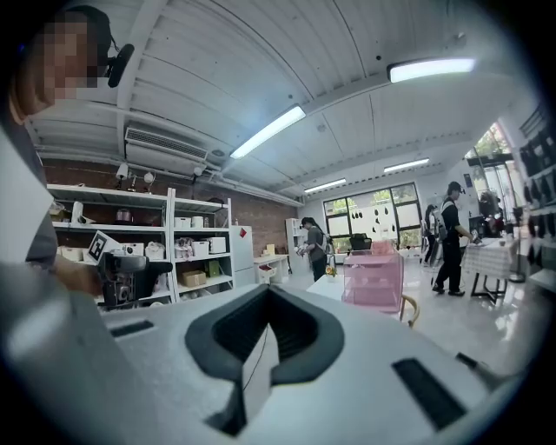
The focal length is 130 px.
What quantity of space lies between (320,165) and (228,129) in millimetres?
2303

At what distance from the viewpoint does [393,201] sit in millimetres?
3664

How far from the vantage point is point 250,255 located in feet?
8.698

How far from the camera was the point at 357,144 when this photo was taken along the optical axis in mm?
2189

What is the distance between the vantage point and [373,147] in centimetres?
221.0

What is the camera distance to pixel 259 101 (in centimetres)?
132.5

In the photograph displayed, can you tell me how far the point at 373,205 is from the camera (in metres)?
4.110

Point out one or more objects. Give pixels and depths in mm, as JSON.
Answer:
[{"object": "pink desk organizer", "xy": [373, 281], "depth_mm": 531}]

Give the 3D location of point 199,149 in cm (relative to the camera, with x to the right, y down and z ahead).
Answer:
(-116.2, -115.8, 176.3)

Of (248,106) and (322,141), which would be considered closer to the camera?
(248,106)

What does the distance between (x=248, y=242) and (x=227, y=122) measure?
216.8 centimetres

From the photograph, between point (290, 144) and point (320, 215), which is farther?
point (320, 215)

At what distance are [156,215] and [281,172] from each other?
295.0 cm

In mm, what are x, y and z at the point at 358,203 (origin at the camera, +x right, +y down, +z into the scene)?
(3265, -701, 4474)

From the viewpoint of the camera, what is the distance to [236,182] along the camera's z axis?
2877 mm

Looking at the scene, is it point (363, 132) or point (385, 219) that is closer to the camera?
point (363, 132)

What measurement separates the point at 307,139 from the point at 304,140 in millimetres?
65

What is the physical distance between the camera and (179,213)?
2154mm
